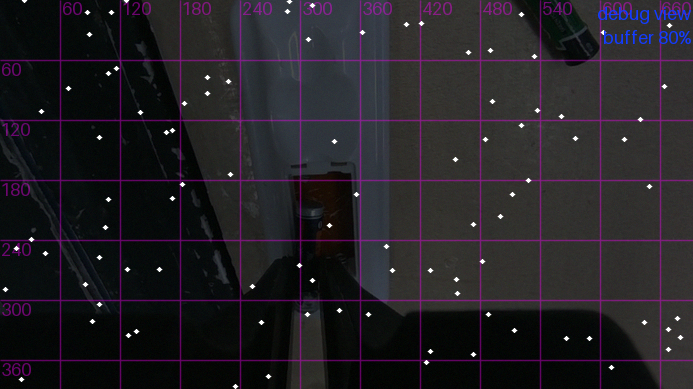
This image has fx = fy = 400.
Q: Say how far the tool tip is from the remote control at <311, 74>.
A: Approximately 0.065 m
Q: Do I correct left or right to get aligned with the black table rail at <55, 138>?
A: Left
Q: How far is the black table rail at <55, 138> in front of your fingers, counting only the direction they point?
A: Approximately 0.034 m
